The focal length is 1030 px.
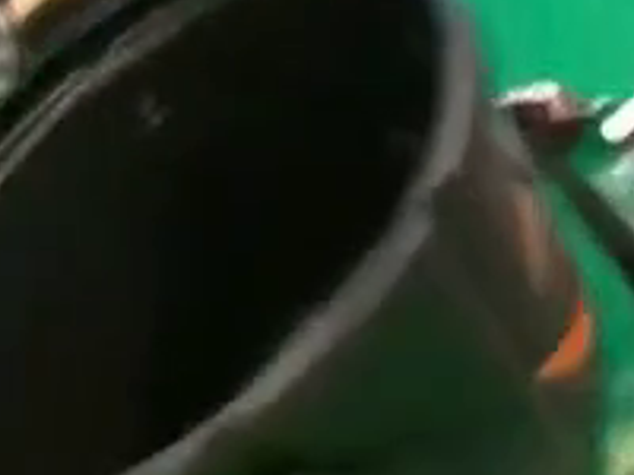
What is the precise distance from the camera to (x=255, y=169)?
0.321m

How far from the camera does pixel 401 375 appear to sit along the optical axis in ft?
0.664

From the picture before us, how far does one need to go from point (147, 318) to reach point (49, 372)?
0.036 metres

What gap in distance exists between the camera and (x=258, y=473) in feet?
0.647

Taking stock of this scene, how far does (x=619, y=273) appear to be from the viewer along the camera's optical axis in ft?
1.086

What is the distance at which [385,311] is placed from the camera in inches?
7.52

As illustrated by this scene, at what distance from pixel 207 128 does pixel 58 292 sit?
0.067m

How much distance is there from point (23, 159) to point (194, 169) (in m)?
0.047

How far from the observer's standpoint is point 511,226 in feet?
0.709

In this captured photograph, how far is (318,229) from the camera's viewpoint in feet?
1.068

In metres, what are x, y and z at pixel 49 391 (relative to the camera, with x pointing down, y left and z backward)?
(0.046, 0.077, -0.317)

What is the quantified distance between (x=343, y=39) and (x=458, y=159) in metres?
0.092

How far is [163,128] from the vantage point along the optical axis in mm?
317

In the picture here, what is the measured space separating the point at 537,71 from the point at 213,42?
0.549 feet

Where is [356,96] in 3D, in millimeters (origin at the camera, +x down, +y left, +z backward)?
(-38, -12, -289)

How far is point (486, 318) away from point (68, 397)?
6.21 inches

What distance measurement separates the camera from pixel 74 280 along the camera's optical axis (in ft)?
1.074

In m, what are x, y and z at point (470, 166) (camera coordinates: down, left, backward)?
(-0.014, -0.030, -0.202)
